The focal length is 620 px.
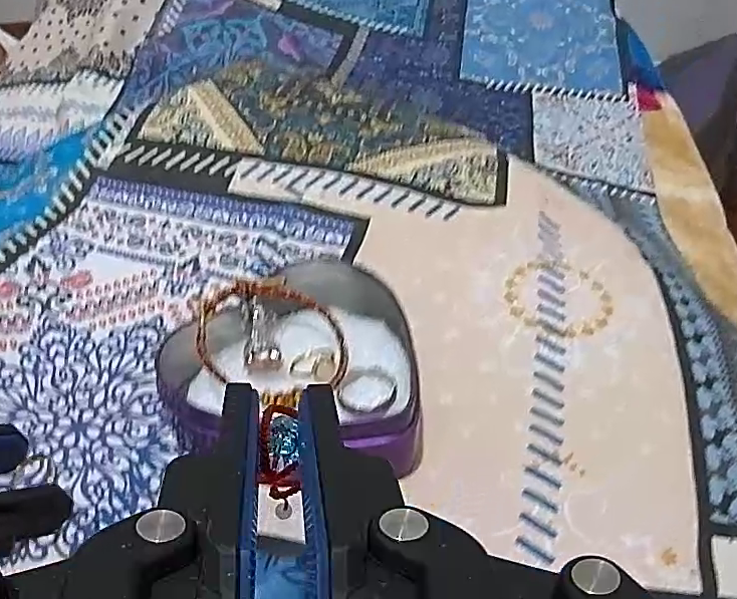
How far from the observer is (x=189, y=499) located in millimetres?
84

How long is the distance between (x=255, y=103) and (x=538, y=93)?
36.4cm

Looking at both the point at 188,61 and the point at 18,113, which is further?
the point at 18,113

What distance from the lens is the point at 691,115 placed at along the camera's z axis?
3.991ft

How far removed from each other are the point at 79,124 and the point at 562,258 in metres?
0.431

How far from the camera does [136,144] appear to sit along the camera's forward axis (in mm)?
369

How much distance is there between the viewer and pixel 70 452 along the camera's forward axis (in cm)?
22.2

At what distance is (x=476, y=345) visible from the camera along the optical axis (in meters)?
0.265

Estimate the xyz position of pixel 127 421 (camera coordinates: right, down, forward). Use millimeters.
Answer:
(-97, 51, 237)

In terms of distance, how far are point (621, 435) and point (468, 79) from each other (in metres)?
0.511

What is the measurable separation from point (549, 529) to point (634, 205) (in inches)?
15.88

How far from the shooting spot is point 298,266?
265 millimetres

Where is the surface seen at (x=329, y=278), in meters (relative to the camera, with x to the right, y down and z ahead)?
(-0.016, -0.009, 0.264)

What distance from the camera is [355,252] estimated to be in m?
0.322

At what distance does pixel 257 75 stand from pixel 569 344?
0.288 m

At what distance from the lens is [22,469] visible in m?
0.212

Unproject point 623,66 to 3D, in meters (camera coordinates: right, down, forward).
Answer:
(0.302, -0.257, 0.636)

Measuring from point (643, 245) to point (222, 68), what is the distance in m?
0.325

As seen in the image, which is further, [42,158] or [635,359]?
[42,158]

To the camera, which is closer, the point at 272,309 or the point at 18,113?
the point at 272,309

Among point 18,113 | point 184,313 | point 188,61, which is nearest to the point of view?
point 184,313

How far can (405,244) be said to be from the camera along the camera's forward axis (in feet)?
1.066

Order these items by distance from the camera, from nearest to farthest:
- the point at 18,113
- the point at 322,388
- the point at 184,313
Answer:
the point at 322,388 → the point at 184,313 → the point at 18,113
